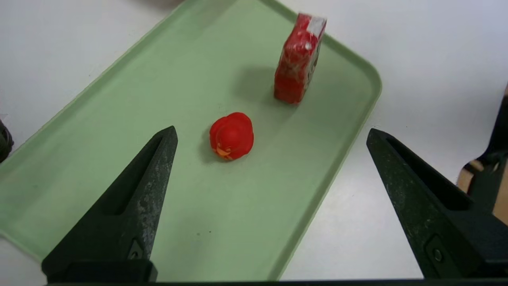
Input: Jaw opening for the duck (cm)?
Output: 4.5 centimetres.
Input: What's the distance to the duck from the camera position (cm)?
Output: 24.1 centimetres.
